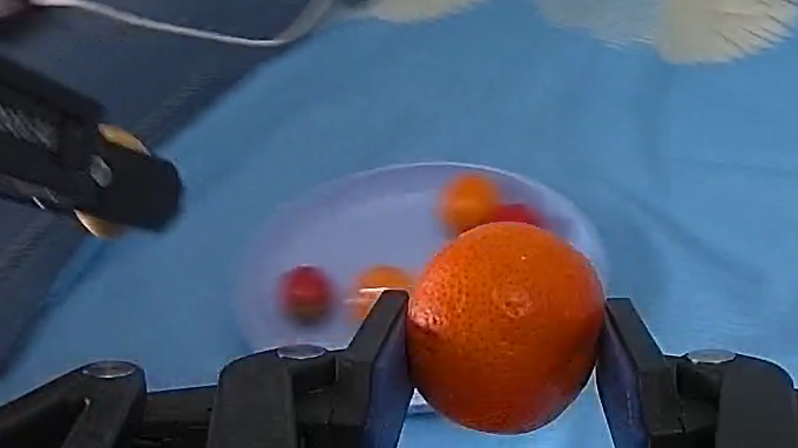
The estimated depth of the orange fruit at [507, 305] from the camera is 117 millimetres.
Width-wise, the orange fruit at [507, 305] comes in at 27 millimetres.
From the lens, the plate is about 529 millimetres away.
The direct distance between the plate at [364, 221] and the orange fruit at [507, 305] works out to 423 millimetres.
